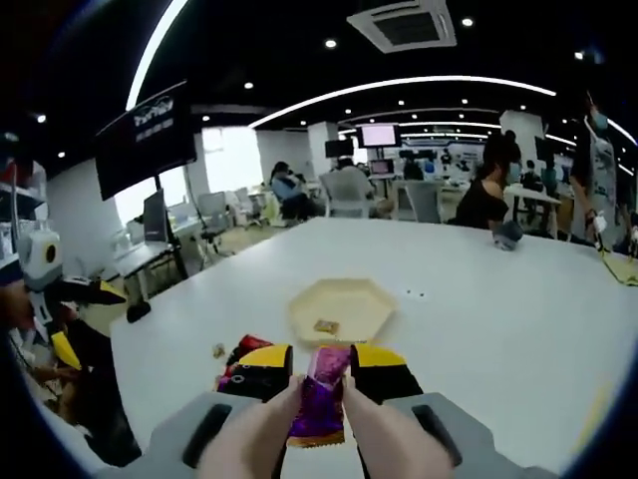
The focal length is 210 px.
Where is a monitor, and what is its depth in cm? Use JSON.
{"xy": [373, 135], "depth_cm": 251.8}
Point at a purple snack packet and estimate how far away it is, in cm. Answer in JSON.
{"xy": [317, 424], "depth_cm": 8.4}
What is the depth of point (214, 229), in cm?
252.3
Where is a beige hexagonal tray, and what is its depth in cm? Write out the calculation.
Pixel: (357, 304)
Endpoints: (289, 313), (396, 308)
Size in the image = √((396 − 289)² + (313 − 308)²) = 107 px
Physical size ≈ 21.3 cm
Depth = focal length × physical size ÷ size in the image = 210 × 21.3 ÷ 107 = 41.8 cm
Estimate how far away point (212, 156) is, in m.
4.386
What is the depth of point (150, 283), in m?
2.026
